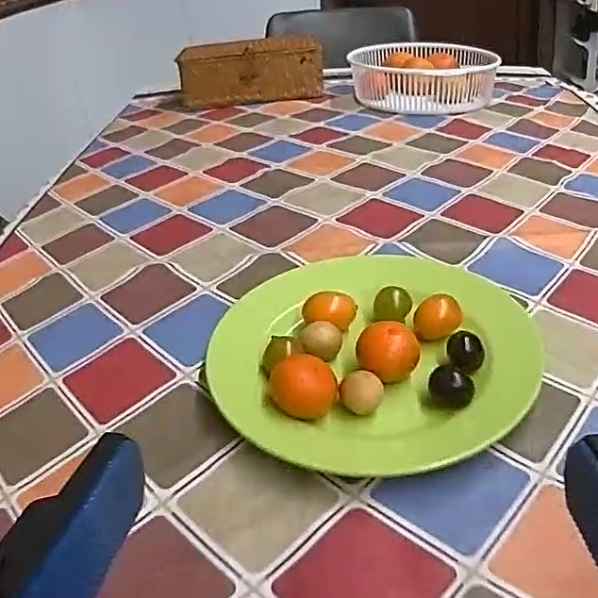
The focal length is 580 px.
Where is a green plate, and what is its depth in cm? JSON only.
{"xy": [409, 434], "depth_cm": 31.6}
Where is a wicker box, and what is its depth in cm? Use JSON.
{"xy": [274, 68], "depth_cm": 92.9}
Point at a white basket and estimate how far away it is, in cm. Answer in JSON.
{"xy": [394, 90], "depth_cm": 84.7}
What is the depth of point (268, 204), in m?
0.599
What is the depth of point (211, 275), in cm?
48.5
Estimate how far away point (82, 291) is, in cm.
47.1
